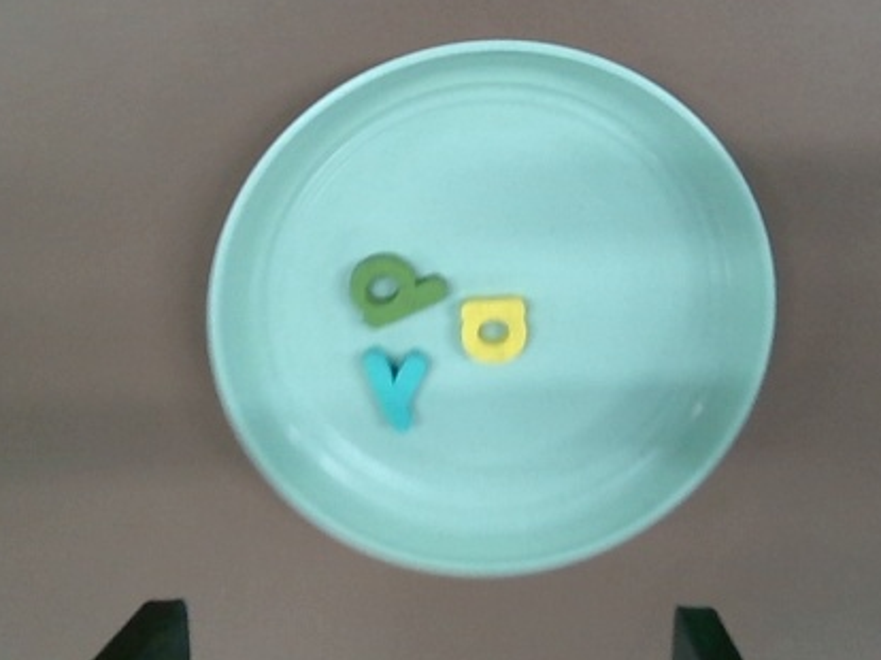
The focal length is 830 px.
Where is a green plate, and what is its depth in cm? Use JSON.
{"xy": [526, 171], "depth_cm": 29.2}
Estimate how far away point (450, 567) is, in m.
0.324
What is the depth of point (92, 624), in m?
0.352
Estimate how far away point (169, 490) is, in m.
0.332
